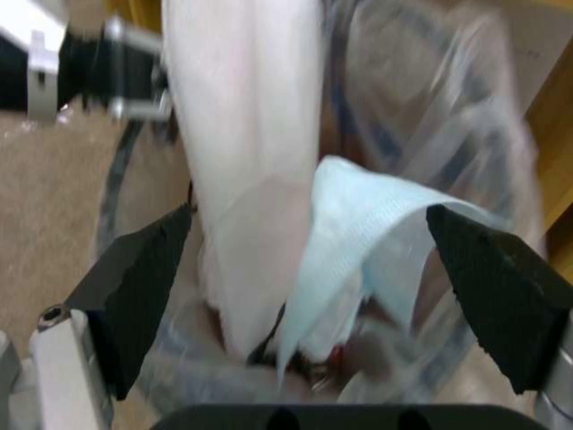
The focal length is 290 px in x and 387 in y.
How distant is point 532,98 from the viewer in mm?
895

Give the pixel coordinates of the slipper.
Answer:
(250, 131)

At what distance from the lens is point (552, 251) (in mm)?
648

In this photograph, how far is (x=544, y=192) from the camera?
0.619 metres

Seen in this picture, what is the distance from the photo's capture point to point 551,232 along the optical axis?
25.92 inches

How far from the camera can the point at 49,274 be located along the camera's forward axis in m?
0.566

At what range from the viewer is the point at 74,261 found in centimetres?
58.4
